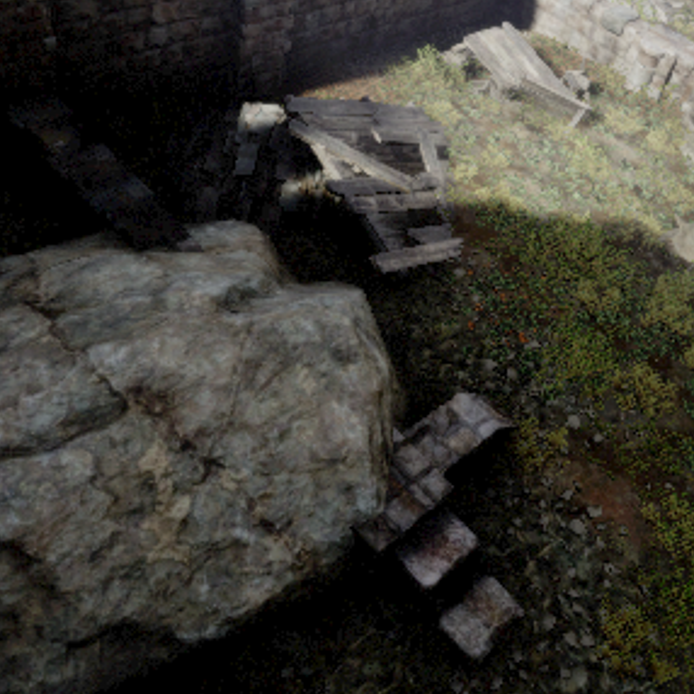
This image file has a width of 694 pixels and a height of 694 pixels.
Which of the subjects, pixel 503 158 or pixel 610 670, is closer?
pixel 610 670

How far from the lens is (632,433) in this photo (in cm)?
1164

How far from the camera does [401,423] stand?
10564 millimetres

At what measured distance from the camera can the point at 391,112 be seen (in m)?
15.8

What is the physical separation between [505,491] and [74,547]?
526 centimetres

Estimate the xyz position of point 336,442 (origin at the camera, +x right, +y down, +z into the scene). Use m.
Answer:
(-0.06, 1.03, 9.50)

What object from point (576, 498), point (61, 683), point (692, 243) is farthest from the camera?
point (692, 243)

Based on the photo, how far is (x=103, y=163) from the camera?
41.4 feet

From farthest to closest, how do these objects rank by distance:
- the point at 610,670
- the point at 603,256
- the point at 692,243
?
the point at 692,243, the point at 603,256, the point at 610,670

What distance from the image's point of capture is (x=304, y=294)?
424 inches

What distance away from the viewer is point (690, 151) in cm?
1708

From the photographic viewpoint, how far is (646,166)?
16.5 meters

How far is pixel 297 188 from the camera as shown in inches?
560

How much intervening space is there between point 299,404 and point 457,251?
5560 millimetres

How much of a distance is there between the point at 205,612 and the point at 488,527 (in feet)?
11.9

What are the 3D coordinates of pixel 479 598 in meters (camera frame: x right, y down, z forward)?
(1.60, 2.81, 9.58)

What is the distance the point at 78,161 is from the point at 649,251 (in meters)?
10.4

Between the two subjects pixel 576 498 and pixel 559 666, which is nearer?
pixel 559 666

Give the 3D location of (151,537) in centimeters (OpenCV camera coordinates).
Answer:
(-196, 187, 901)

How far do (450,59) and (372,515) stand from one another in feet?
42.1

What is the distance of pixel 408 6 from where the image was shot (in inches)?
735

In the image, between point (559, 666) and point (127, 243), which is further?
point (127, 243)

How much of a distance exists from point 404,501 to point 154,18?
10288 mm
